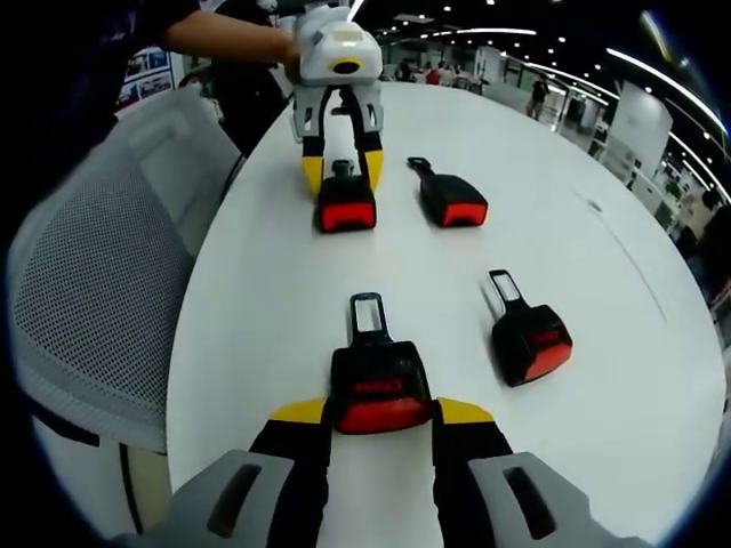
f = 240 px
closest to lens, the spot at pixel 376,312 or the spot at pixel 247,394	the spot at pixel 247,394
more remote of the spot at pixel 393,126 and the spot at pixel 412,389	the spot at pixel 393,126
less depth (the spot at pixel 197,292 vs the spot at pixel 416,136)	the spot at pixel 197,292
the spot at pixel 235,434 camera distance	113 mm
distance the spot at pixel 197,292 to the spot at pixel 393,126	479 mm
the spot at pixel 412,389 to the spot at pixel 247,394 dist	106 mm
